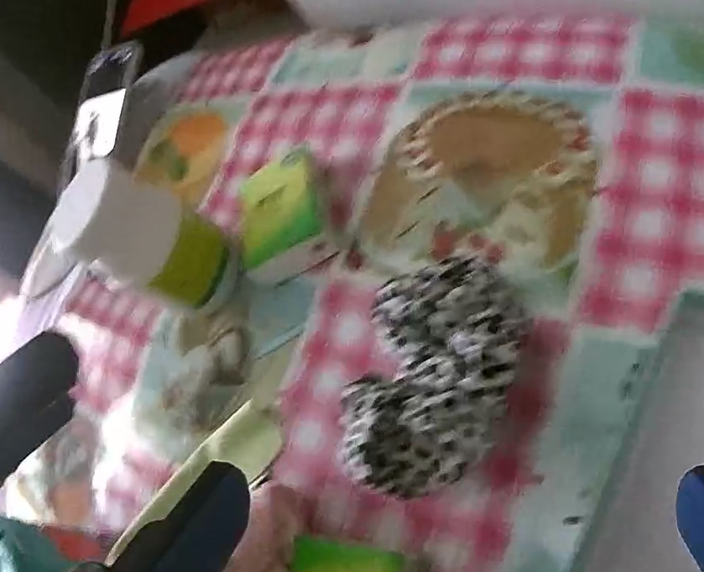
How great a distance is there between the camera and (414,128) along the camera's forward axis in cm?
27.0

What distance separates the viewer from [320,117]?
1.023 ft

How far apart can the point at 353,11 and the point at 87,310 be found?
1.024ft

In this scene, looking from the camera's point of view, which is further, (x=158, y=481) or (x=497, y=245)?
(x=158, y=481)

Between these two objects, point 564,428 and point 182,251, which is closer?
point 564,428

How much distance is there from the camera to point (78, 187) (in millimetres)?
233

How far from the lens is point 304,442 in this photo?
0.752 feet

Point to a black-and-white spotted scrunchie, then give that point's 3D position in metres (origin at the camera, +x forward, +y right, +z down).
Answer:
(441, 387), at (0.170, 0.030, 0.034)

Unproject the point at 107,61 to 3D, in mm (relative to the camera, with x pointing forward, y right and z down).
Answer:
(415, -238, -207)

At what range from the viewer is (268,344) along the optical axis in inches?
10.44

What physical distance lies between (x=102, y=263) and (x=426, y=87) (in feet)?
0.646

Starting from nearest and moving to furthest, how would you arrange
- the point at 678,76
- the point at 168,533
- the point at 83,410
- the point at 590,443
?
the point at 168,533
the point at 590,443
the point at 678,76
the point at 83,410

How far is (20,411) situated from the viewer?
0.409 ft

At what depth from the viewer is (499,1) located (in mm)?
304

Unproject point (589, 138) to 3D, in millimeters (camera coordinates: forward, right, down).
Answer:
(215, 108, -71)

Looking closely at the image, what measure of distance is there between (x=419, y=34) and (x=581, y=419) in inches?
9.89

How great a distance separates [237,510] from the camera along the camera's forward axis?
10.2cm

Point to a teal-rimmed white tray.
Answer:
(626, 454)
